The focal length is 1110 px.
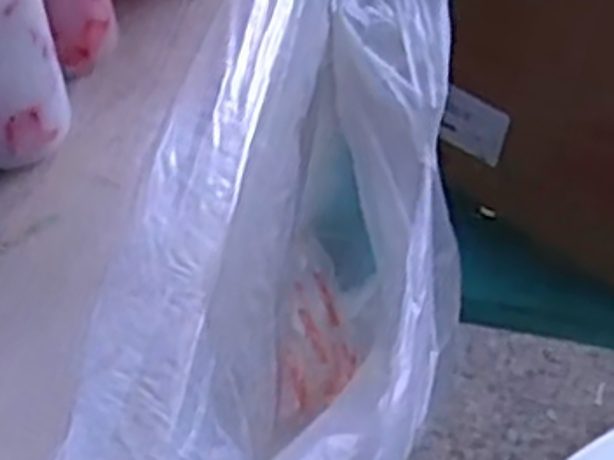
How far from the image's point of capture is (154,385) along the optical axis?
0.390m

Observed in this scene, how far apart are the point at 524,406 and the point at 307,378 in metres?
0.687

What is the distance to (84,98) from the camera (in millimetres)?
473

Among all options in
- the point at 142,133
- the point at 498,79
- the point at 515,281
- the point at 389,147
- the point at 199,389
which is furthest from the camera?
the point at 515,281

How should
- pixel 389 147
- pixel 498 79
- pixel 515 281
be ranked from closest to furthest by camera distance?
pixel 389 147 → pixel 498 79 → pixel 515 281

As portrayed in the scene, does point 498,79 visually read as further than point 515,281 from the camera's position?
No

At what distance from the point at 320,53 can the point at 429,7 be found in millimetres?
71

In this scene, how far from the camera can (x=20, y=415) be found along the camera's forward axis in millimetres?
381

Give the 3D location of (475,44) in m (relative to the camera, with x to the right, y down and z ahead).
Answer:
(0.105, -0.118, 0.712)

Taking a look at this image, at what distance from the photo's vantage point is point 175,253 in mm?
421

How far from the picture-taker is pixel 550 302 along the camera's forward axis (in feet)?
2.621

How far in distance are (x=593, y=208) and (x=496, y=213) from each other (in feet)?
0.233

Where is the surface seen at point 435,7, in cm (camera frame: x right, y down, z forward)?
(6.4, -11.2, 56.4)

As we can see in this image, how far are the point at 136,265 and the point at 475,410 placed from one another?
0.864 m

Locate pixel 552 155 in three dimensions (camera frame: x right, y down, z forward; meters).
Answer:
(0.159, -0.049, 0.748)

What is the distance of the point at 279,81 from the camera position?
0.492 metres

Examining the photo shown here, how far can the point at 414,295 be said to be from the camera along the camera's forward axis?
0.493 m

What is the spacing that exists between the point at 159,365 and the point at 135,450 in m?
0.033

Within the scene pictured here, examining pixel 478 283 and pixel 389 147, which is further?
pixel 478 283

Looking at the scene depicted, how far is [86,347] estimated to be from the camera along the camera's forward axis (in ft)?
1.304

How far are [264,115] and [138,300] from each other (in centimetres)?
11.0

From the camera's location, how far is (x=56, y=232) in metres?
0.431
